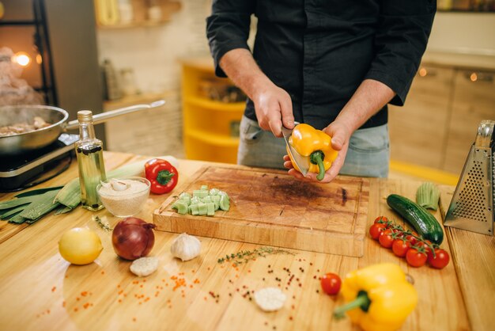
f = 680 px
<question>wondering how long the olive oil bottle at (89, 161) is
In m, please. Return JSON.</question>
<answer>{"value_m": 0.21}</answer>
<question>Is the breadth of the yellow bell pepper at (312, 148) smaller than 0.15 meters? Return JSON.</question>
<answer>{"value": true}</answer>
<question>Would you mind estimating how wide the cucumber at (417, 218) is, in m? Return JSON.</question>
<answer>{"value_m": 0.04}</answer>
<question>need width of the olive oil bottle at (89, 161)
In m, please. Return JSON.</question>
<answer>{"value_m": 0.05}</answer>
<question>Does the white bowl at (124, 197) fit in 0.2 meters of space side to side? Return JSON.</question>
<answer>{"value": true}</answer>
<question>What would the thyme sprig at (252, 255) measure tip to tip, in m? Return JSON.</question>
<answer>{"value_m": 0.14}</answer>
